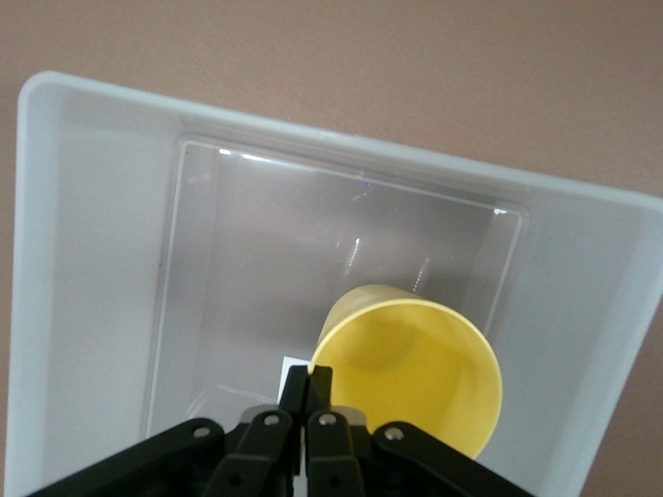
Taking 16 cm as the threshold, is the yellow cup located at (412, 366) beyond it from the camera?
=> Yes.
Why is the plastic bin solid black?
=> It isn't; it's translucent and whitish.
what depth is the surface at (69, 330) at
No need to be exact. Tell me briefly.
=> Close to 20 cm.
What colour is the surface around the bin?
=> The surface around the bin is brown.
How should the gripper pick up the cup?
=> Put one finger inside the cup and one outside, then pinch its rim gently.
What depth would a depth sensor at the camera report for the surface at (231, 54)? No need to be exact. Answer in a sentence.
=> Its depth is about 23 cm.
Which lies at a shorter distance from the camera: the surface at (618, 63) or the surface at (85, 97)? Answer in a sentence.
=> The closer one is the surface at (85, 97).
